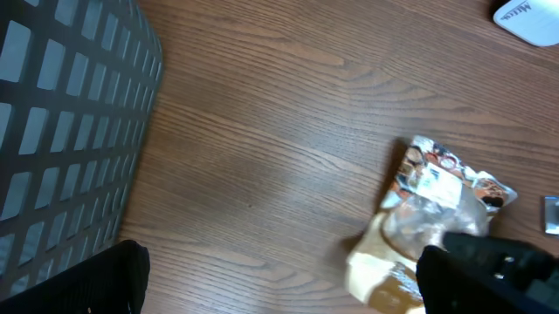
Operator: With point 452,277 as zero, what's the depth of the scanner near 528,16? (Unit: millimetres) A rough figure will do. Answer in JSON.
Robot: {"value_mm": 260}
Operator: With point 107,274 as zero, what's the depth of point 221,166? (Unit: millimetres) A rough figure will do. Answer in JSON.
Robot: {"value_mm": 292}
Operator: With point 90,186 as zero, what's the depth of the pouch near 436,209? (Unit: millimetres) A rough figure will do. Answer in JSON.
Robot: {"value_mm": 103}
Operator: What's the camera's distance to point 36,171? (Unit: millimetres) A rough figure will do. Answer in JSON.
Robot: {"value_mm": 167}
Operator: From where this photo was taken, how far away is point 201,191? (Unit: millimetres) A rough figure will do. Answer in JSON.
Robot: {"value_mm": 370}
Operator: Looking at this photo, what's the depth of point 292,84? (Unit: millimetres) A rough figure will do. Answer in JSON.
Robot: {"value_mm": 367}
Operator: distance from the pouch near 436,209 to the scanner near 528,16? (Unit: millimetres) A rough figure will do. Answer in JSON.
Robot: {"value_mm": 257}
